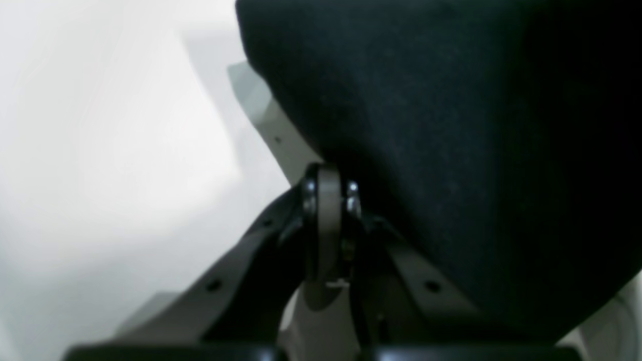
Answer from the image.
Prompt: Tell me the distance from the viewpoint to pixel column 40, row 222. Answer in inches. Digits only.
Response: 4.3

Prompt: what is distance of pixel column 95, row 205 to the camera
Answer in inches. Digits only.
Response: 4.5

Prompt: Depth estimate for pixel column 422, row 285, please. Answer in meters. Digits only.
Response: 0.062

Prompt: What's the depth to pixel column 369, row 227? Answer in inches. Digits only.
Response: 3.5

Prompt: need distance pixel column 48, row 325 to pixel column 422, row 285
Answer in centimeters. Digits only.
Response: 13.8

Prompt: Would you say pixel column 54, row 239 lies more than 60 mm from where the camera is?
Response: Yes.

